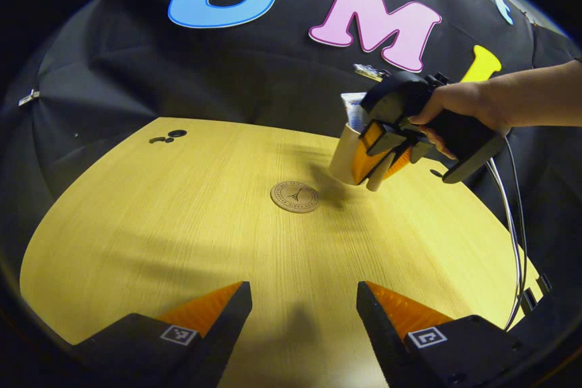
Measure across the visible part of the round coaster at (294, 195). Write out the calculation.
Physical size ~ 8.4 cm
Edges: (270, 194), (318, 199)
Size in pixels = sqrt((318 - 270)**2 + (199 - 194)**2) = 48 px
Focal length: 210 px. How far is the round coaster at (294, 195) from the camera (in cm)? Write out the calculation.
Distance = focal length * physical size / size in pixels = 210 * 8.4 / 48 = 36.8 cm
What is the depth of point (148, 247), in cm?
21.0
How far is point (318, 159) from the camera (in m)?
0.517
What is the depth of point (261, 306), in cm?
19.7
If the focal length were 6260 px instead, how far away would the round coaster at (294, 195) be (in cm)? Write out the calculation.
Distance = focal length * physical size / size in pixels = 6260 * 8.4 / 48 = 1095.5 cm
